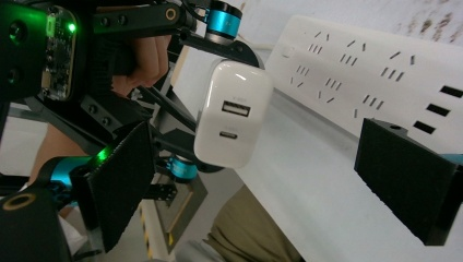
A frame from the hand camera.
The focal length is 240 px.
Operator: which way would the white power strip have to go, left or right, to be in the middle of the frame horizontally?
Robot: left
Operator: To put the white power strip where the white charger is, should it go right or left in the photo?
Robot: left
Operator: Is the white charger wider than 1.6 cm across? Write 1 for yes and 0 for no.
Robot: 1
